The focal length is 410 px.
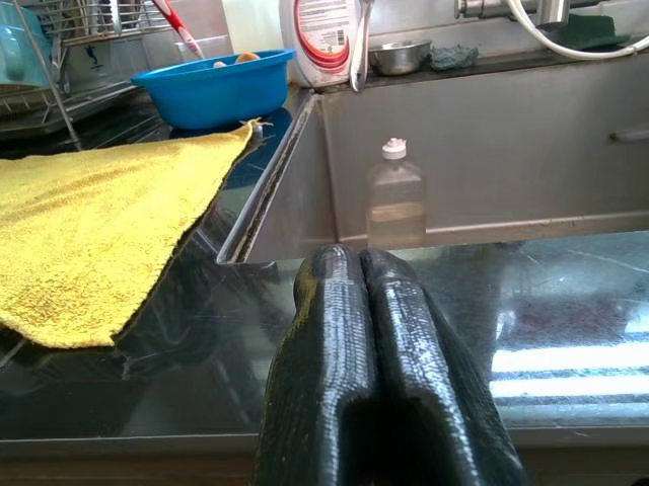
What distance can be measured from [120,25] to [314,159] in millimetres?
238

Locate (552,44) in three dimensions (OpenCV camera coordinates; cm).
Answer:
(25.0, -21.7, 45.8)

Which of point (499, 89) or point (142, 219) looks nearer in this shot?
point (142, 219)

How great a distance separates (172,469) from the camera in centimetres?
10.2

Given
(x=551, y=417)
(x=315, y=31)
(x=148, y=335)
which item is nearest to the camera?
(x=551, y=417)

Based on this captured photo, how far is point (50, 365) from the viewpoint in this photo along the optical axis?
0.129 meters

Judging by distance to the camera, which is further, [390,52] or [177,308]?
[390,52]

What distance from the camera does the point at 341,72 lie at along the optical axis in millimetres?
499

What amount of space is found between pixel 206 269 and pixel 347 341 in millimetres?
120

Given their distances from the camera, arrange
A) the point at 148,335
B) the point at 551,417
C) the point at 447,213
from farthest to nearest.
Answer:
1. the point at 447,213
2. the point at 148,335
3. the point at 551,417

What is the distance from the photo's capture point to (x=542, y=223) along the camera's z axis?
566 mm

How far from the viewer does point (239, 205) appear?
22.6cm

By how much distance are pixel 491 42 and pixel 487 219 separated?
0.228 metres

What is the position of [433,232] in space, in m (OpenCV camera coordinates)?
(0.146, -0.008, 0.575)

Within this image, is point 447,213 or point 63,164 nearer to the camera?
point 63,164

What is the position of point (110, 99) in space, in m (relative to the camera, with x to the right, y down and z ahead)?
(-0.263, -0.166, 0.491)

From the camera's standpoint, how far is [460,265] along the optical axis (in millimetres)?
153

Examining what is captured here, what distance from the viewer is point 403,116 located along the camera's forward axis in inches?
20.27

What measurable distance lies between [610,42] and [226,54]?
459mm

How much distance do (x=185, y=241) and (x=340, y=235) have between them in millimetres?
401

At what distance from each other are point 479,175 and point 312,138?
0.798ft

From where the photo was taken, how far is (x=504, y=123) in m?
0.513

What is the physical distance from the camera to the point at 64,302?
15.2 centimetres
